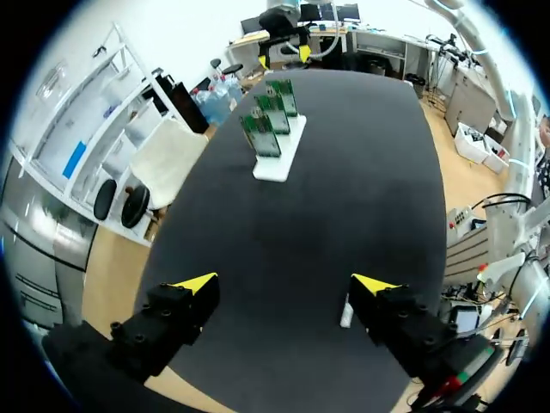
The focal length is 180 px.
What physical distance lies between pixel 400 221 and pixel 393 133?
25.7 centimetres

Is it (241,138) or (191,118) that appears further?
(191,118)

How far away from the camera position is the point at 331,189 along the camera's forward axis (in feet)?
1.178

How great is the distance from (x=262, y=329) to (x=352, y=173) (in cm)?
35.6

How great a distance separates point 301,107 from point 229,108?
160.9 centimetres

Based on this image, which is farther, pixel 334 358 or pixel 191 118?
pixel 191 118

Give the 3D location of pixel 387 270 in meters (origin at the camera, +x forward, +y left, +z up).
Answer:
(0.266, -0.181, -0.105)

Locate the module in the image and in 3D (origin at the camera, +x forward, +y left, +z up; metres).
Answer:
[345, 312], at (0.248, -0.102, -0.166)

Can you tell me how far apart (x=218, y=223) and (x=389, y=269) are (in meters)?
0.355

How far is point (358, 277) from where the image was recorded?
0.101 m

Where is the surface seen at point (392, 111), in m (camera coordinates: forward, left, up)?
(0.430, -0.342, 0.311)

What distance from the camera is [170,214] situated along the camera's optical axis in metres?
0.426

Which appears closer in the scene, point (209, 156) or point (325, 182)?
point (325, 182)

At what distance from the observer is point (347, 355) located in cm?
21.2

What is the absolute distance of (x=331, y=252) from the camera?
304mm

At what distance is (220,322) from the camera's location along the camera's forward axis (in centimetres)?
27.9

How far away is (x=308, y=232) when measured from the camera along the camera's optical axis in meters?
0.329

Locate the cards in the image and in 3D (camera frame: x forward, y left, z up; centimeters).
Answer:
(275, 138), at (33.3, 1.6, 13.9)

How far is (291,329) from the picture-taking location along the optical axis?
256 mm
